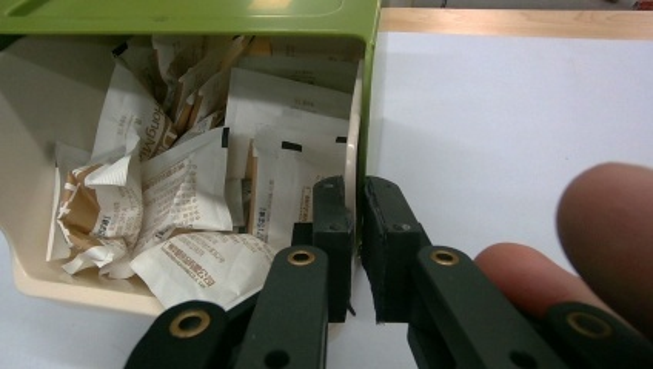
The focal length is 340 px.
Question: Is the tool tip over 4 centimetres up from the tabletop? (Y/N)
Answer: Y.

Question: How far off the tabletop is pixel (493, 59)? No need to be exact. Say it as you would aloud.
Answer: Zero centimetres.

